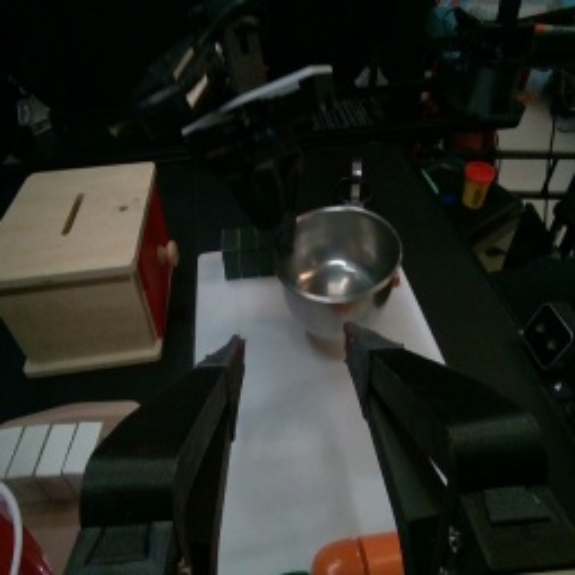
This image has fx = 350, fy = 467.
In this image, the depth of pixel [272, 522] is roughly 27 centimetres.
The distance from the camera to pixel [335, 144] is 60 centimetres.
In camera coordinates, pixel [34, 99] has a depth of 64 centimetres.
Seen from the camera, pixel [434, 293] lies at a depth of 40 centimetres.
Between pixel [349, 409] and pixel [72, 436], the one lying at greater depth is pixel [349, 409].
Pixel [252, 349] sits 36 centimetres from the camera.
Pixel [272, 522] and pixel [434, 293] are 26 centimetres apart.
From pixel [349, 409] to pixel [72, 436] it is 23 centimetres.
